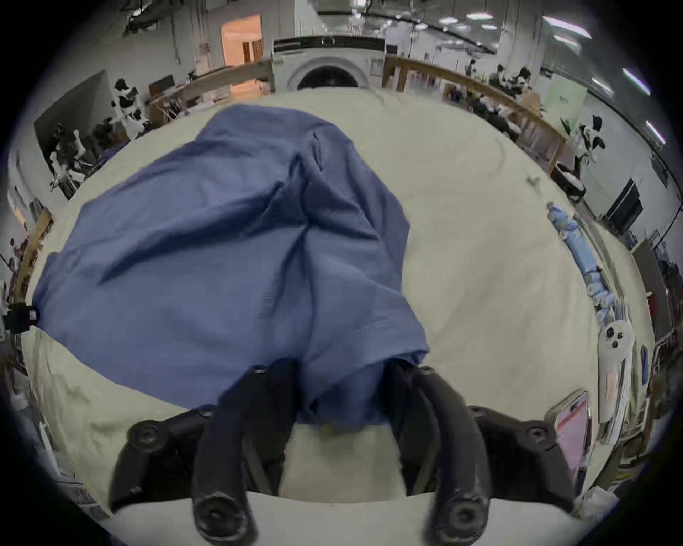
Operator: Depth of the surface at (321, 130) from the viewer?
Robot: Approximately 198 millimetres.
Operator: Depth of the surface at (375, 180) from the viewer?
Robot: Approximately 147 millimetres.
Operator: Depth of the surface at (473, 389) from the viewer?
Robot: Approximately 97 millimetres.
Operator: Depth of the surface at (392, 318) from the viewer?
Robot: Approximately 94 millimetres.
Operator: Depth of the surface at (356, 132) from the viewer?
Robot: Approximately 256 millimetres.
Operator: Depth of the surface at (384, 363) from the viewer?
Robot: Approximately 82 millimetres.
